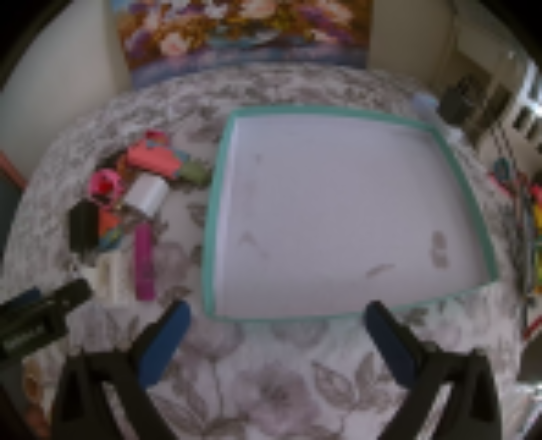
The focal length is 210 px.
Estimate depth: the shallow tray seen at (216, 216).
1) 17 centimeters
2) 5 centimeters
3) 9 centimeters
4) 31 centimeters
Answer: 1)
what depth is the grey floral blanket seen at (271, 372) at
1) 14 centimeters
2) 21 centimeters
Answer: 1)
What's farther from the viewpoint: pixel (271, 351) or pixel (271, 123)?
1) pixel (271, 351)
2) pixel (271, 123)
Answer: 2)
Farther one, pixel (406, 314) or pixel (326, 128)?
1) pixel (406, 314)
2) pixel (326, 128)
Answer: 2)
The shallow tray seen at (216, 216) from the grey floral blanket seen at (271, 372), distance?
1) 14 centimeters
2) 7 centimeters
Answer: 1)
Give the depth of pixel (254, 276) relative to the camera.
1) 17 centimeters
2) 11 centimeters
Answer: 1)
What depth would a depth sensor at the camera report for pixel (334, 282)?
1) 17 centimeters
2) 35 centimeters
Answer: 1)
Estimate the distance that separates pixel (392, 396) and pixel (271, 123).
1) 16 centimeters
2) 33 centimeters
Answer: 2)
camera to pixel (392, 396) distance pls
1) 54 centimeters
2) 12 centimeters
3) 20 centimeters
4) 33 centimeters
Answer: 2)
